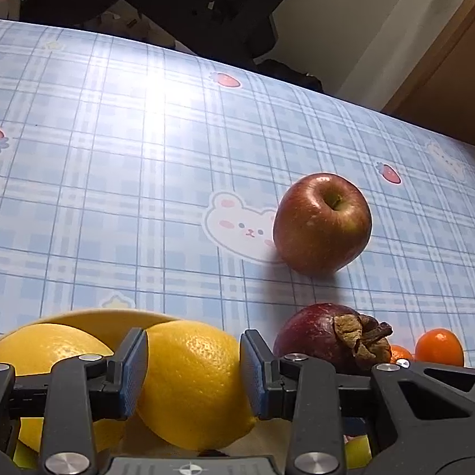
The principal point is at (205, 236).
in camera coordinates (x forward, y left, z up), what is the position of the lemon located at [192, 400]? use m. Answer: 0.140, 0.003, -0.055
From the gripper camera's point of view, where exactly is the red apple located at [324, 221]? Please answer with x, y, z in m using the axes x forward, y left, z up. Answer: 0.234, -0.071, 0.012
